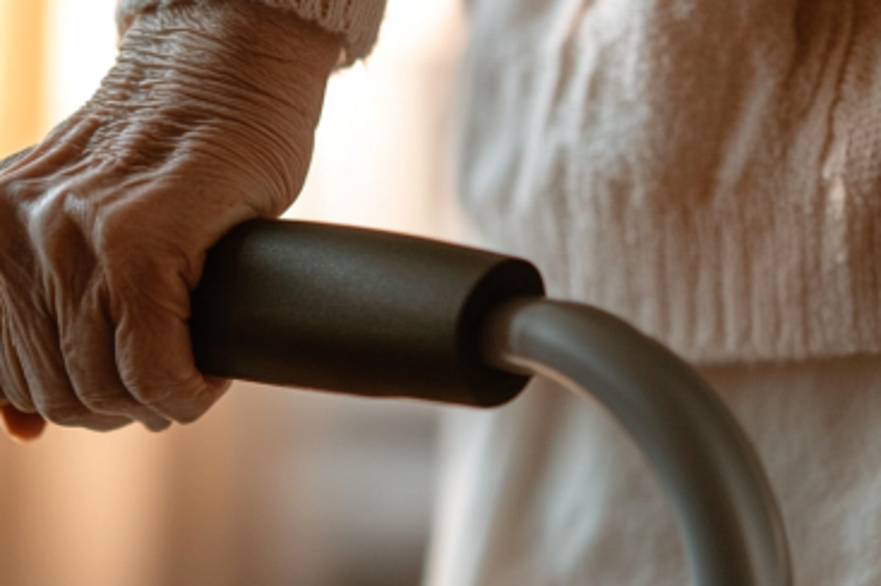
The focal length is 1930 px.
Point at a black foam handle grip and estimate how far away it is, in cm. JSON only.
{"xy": [354, 311], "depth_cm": 48.5}
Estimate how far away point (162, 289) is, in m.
0.506
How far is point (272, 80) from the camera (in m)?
0.567
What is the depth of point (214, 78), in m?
0.556
